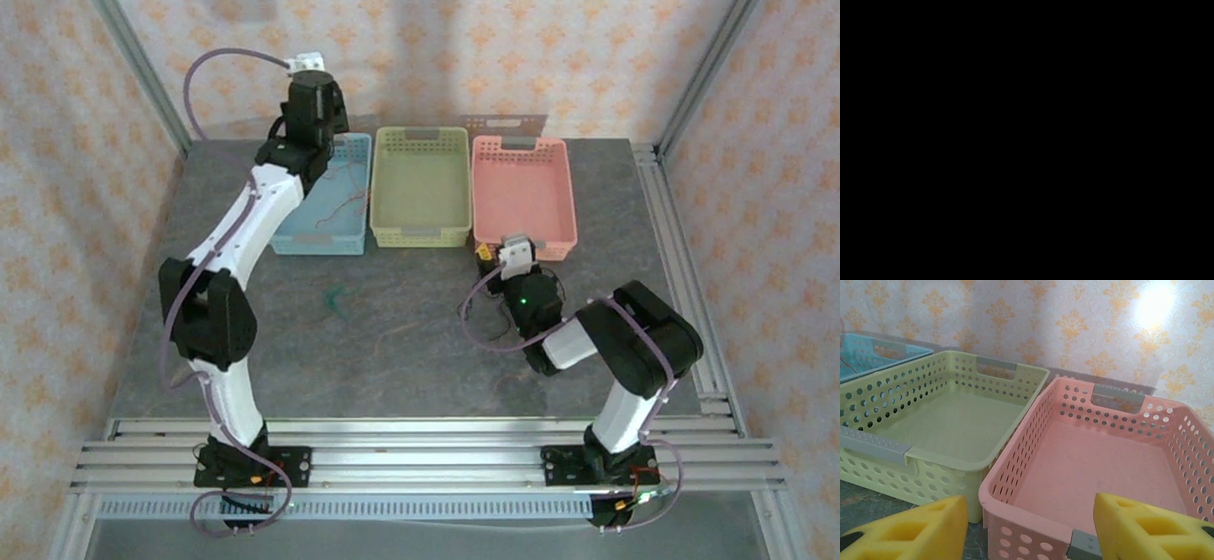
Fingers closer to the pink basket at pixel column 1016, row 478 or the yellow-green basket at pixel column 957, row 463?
the yellow-green basket
